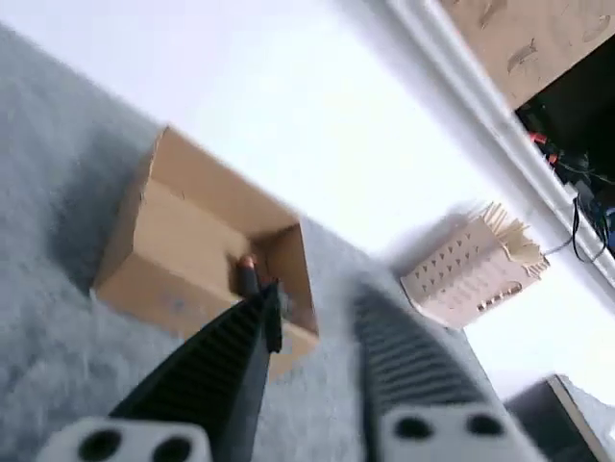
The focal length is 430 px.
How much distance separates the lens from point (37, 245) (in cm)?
26.9

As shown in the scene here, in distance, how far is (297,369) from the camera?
37.9cm

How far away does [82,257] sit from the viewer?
0.946ft

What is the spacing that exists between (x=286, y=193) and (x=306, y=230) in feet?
0.209

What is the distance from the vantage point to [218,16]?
1.339 feet

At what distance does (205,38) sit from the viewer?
0.417m

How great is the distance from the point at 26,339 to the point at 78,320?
1.25 inches

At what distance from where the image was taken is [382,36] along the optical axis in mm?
470

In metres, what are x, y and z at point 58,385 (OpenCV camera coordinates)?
(-0.128, 0.079, 0.222)

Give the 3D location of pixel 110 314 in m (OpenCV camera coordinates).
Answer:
(-0.122, 0.052, 0.269)

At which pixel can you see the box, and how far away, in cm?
(164,299), 26.6 cm

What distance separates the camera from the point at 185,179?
1.278 ft

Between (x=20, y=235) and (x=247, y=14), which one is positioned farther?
(x=247, y=14)

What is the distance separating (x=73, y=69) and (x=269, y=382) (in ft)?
1.099

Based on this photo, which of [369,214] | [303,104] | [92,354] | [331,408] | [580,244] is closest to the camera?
[92,354]

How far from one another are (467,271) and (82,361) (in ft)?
1.815

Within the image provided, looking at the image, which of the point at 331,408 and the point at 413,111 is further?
the point at 413,111

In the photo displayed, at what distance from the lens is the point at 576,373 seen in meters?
1.038
